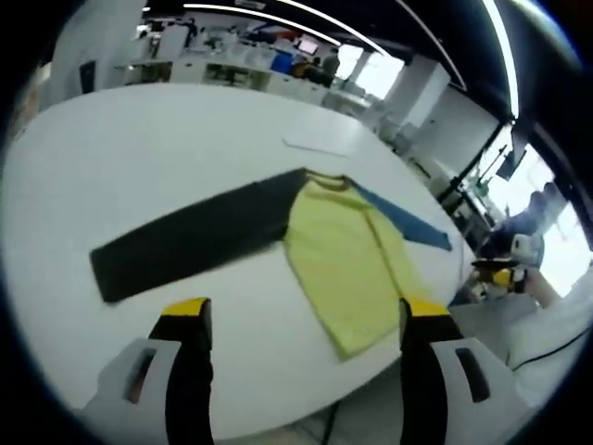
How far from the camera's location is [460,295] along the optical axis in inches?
15.97

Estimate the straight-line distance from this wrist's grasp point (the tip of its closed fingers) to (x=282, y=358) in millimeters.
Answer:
134

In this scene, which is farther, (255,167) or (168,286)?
(255,167)

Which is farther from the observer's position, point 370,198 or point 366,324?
point 370,198

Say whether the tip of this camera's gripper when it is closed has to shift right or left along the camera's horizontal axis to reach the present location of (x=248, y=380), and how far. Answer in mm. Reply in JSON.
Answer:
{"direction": "left", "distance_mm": 59}

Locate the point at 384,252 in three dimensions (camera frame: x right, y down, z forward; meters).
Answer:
(0.167, 0.072, 0.382)

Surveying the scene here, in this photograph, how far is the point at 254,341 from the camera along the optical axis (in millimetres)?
191

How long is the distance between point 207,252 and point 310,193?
0.25 metres

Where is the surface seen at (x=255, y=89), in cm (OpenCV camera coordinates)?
(-71.0, -183.9, 232.2)

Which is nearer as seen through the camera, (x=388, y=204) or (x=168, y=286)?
(x=168, y=286)

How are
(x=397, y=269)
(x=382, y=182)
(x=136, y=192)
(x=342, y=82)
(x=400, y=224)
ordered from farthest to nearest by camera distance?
(x=342, y=82), (x=382, y=182), (x=400, y=224), (x=397, y=269), (x=136, y=192)

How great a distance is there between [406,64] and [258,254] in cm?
580.0

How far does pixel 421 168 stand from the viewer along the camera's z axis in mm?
4269

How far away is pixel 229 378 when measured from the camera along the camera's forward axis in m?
0.15

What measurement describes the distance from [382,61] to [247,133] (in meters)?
6.06

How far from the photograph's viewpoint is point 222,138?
44.5 centimetres

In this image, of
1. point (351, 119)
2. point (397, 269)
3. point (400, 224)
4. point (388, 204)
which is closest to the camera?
point (397, 269)

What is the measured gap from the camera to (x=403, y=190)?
2.256 feet

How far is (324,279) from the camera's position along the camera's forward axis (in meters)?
0.29

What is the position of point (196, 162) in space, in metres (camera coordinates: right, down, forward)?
(-0.222, -0.114, 0.351)

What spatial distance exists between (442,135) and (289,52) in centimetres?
444.0

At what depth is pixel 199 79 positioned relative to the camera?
151.8 centimetres

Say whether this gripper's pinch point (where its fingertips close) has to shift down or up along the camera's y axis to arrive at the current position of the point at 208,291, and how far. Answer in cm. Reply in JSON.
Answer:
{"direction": "down", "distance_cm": 4.0}

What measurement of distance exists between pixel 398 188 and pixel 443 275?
1.207ft

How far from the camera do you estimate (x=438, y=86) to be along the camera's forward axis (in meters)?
2.86

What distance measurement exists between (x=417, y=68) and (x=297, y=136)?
4.57 m

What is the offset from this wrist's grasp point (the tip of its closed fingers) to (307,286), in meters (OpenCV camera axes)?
(0.006, 0.047, 0.145)
